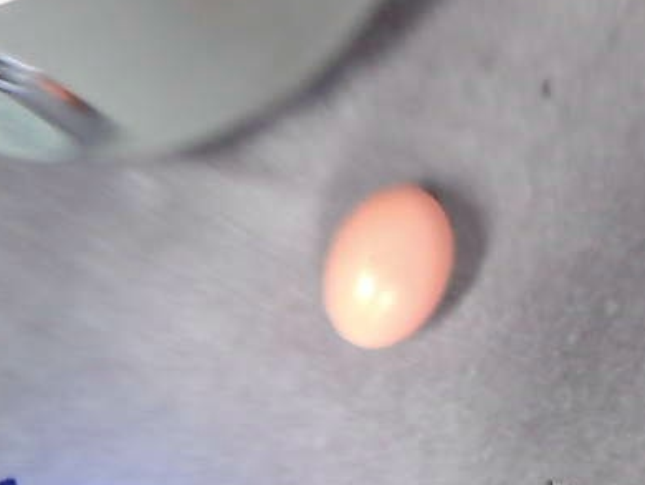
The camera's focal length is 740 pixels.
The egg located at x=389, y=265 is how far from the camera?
~255 millimeters.
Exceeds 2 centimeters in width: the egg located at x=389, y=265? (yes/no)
Yes.
